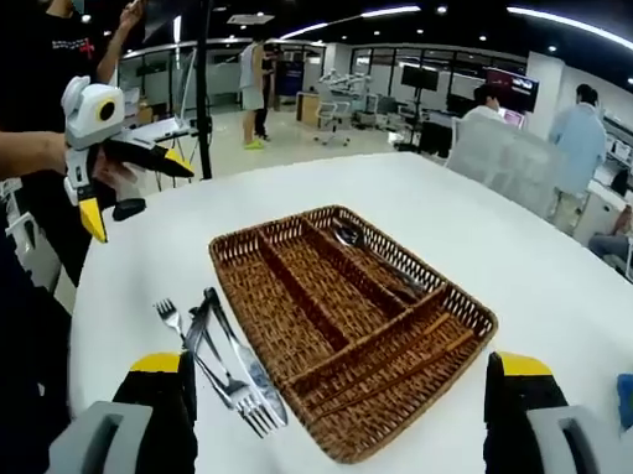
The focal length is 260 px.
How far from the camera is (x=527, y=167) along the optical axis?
67.5 centimetres

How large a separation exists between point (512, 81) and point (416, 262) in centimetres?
264.6

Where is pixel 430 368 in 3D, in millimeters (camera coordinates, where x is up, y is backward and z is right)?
(-155, -258, 131)

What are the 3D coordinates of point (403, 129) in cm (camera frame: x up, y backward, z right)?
(218.5, -475.1, 171.3)

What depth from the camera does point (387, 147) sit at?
4178mm

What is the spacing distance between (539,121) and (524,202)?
12.771 ft

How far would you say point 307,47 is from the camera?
5337mm

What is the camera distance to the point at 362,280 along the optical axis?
35.9cm

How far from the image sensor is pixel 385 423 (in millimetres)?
206

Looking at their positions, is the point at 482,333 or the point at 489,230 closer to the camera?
the point at 482,333

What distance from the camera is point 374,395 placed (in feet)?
0.773

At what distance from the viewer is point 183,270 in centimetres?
40.0

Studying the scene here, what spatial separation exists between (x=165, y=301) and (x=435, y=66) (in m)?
6.063

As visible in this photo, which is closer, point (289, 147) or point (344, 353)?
point (344, 353)

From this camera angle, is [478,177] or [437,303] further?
[478,177]

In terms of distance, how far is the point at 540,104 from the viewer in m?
2.606

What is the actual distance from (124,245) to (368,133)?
524.6cm

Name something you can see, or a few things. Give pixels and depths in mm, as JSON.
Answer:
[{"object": "white table", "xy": [447, 198], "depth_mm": 673}, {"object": "spoon", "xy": [348, 237], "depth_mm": 450}, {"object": "wicker cutlery tray", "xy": [348, 310], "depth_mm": 340}]
